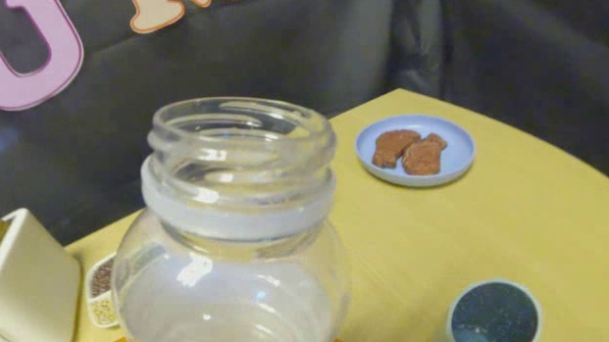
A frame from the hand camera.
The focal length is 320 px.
Operator: Which is at a greater distance from the camera, point column 69, row 315 or point column 412, row 59?
Robot: point column 412, row 59
Operator: How far off is point column 84, row 149 from whoever took this picture (inches)?
Robot: 21.6
Operator: Would you say point column 347, row 73 sits under 69 inches away from the camera?
Robot: yes
Operator: Point column 349, row 141 or point column 447, row 36, which one's closer?
Robot: point column 349, row 141
Operator: Give an estimate of the distance between point column 14, row 250 and point column 412, row 59. In inches, please.
Robot: 39.1
